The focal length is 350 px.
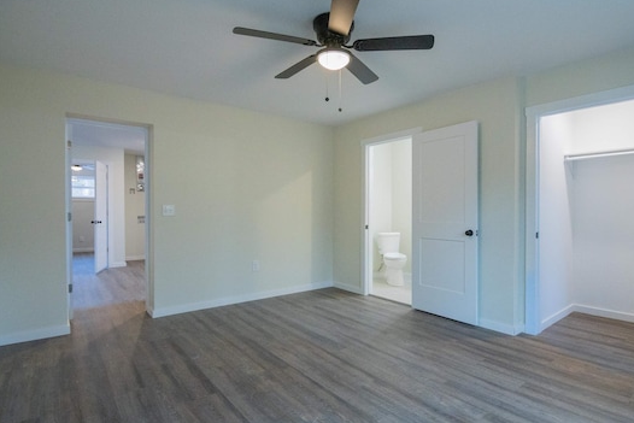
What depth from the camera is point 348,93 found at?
3650 millimetres

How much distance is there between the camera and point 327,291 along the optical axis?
4954 millimetres

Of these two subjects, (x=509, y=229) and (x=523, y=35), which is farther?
(x=509, y=229)

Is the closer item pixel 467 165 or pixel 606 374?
pixel 606 374

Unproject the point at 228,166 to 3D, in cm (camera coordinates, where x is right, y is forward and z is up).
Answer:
(-107, 430, 55)

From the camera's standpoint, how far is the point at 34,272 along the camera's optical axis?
3.29m

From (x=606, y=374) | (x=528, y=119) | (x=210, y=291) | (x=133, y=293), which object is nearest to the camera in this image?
(x=606, y=374)

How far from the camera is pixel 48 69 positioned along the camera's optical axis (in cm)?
326

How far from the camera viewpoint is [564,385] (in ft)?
7.27

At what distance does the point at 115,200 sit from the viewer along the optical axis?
724 centimetres

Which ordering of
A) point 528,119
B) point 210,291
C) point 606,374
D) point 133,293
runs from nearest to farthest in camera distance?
1. point 606,374
2. point 528,119
3. point 210,291
4. point 133,293

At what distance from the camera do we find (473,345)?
2.91m

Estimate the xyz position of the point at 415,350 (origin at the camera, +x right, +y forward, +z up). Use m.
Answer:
(0.83, 2.85, -1.16)

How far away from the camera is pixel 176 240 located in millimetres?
3991

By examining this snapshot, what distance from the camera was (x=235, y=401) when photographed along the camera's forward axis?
2.18m

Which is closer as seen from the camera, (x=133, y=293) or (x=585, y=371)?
(x=585, y=371)

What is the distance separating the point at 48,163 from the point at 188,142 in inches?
49.7

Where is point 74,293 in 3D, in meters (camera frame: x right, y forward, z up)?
(-3.36, 5.06, -1.14)

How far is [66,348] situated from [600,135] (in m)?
5.54

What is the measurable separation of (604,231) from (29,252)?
5.74 m

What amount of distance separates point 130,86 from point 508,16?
3.44 metres

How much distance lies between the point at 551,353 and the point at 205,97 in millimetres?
4154

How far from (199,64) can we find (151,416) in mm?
2615
